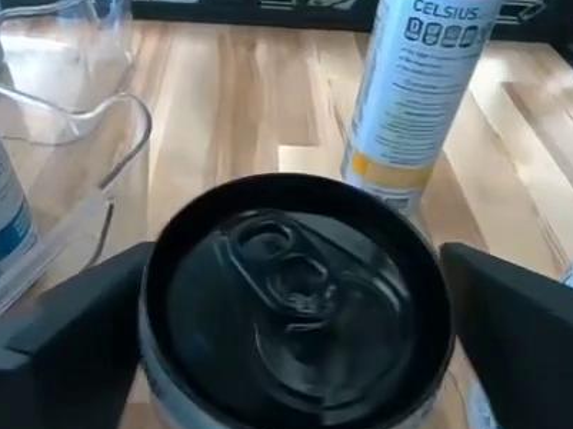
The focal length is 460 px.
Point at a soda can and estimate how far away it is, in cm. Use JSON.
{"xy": [293, 298], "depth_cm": 8.0}
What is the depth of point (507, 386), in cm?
8.3
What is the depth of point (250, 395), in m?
0.071
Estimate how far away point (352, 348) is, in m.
0.077
